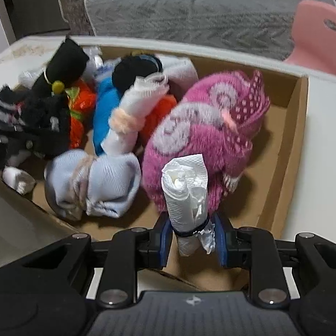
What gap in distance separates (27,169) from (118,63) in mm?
145

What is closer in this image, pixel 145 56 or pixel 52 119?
pixel 52 119

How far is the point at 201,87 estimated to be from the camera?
20.4 centimetres

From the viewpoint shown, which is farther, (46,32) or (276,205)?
(46,32)

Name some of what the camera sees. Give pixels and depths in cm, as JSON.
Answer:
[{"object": "white tissue roll", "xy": [185, 191], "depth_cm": 11.5}]

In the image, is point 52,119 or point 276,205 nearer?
point 276,205

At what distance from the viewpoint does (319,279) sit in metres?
0.06

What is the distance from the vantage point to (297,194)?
20.5 cm

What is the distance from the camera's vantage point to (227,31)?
0.90m

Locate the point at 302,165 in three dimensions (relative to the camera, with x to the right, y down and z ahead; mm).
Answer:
(122, -1, 223)

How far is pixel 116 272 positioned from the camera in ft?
0.23

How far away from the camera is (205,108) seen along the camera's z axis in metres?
0.16

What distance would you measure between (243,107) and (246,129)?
18 mm

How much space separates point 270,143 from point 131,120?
0.432 feet

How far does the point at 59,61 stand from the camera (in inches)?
9.50

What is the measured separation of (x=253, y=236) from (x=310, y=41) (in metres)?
0.76

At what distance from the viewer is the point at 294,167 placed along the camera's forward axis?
165mm

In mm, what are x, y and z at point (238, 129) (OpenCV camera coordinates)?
(50, -27, 185)
